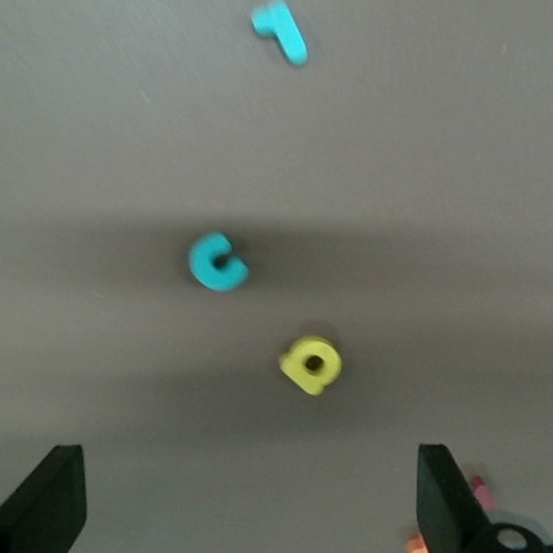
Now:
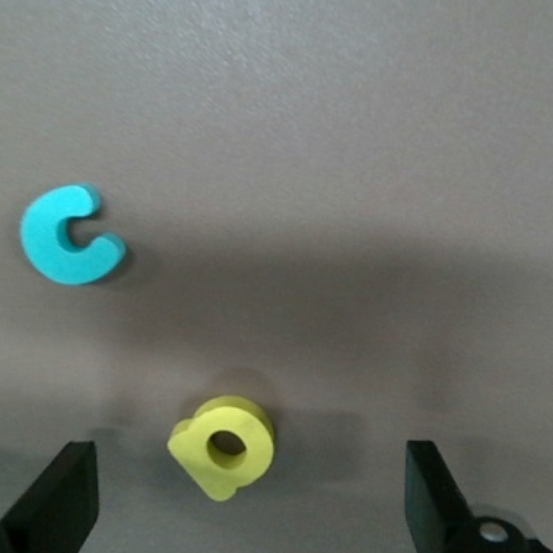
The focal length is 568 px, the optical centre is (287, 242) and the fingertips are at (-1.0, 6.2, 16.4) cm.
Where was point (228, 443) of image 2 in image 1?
[314, 362]
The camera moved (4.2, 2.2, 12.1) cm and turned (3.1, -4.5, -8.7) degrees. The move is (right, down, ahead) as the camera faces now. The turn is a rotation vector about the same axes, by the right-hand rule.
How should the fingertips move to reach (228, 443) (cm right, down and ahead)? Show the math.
In image 1: (314, 362)
Lens distortion: small
Corrected for the turn = (314, 362) rotated by (-3.1, 4.5, 8.7) degrees = (338, 401)
Parallax in x = 338 − 228 = 110 px
Pixels from centre = 338 − 287 = 51 px
Depth = (focal length × move right − pixels from centre × move ahead) ÷ parallax = (568 × 4.2 − 51 × 12.1) ÷ 110 = (2385.6 − 617.1) ÷ 110 = 1768.5 ÷ 110 = 16.1 cm
Right of the camera = (x − centre x) × depth ÷ focal length = (228 − 287) × 16.1 ÷ 568 = -1.7 cm
Down from the camera = (y − centre y) × depth ÷ focal length = (443 − 242) × 16.1 ÷ 568 = 5.7 cm
From the fingertips = (right, down, depth) − fingertips = (-1.7, 5.7, 16.1) − (-1.0, 6.2, 16.4) = (-0.7, -0.5, -0.3) cm
Is that point where the fingertips would close? yes
